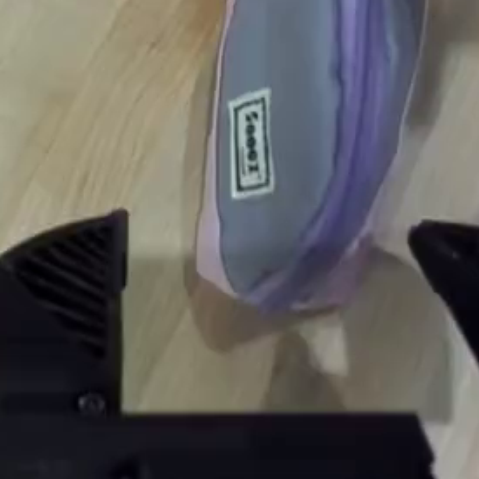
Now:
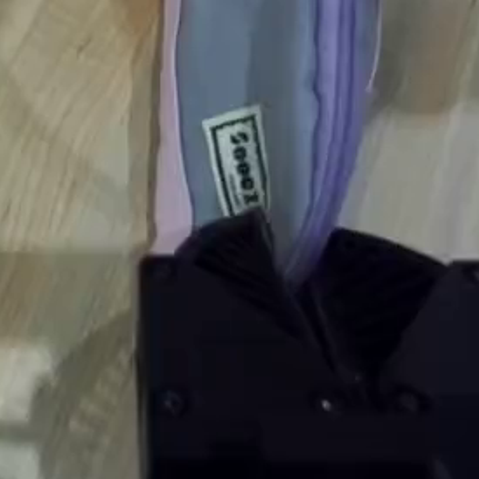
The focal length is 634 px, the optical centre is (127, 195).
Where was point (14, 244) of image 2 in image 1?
[89, 207]
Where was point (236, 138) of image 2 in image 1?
[249, 117]
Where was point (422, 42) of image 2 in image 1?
out of view
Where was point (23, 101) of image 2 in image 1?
[103, 90]
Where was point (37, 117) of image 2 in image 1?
[113, 103]
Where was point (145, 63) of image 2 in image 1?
[208, 56]
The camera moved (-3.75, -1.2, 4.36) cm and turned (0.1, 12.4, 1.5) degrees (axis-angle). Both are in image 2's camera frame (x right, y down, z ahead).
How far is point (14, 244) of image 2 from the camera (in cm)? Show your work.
Same point in image 1: (89, 207)
Lens distortion: small
Without the rotation = (89, 207) rotated by (-0.1, -12.4, -1.5) degrees = (-52, 211)
Parallax in x = -52 - 14 = -66 px
Pixels from centre = -52 - 127 = -179 px
Depth = (focal length * move right - pixels from centre * move ahead) / parallax = (634 * (-3.75) - (-179) * 4.36) / (-66) = (-2377.5 - (-780.44)) / (-66) = -1597.06 / (-66) = 24.2 cm
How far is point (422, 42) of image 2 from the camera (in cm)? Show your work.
Same point in image 1: out of view, so can't triangulate
Depth by eye ≈ 30.1 cm
